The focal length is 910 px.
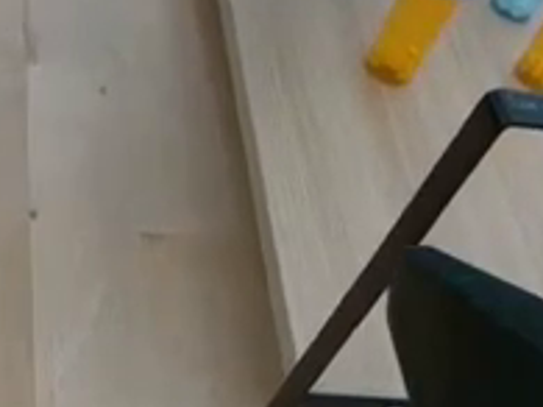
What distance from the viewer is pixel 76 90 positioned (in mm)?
420

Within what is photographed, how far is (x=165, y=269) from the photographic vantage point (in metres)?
0.374

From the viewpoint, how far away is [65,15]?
450 millimetres

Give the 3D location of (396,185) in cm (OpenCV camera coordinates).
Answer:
(4.8, -0.8, 38.2)

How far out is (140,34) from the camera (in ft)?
1.503

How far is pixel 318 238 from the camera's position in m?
0.351

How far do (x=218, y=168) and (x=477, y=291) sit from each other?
32.7 centimetres

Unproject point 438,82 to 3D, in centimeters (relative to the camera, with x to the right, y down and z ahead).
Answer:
(7.4, -5.7, 43.5)

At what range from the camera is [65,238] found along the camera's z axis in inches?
14.43

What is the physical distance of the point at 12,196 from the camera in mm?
370

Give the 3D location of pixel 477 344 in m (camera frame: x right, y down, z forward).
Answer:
(0.019, 0.013, 0.092)

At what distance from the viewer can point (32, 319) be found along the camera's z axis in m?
0.339

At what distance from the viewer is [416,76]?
432mm
